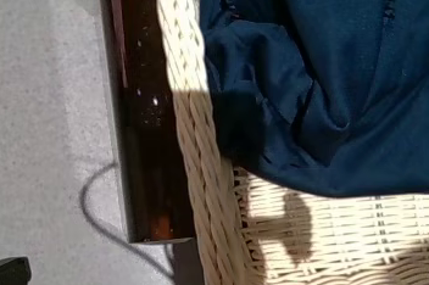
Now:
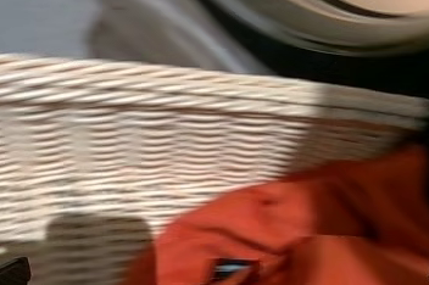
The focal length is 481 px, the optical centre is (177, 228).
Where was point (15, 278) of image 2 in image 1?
on the gripper
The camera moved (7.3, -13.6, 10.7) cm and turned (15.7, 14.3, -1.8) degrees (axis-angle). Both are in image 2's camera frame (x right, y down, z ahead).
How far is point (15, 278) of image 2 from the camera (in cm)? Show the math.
Same point in image 1: it moves with the camera, so can't triangulate
Estimated depth ≈ 10.2 cm
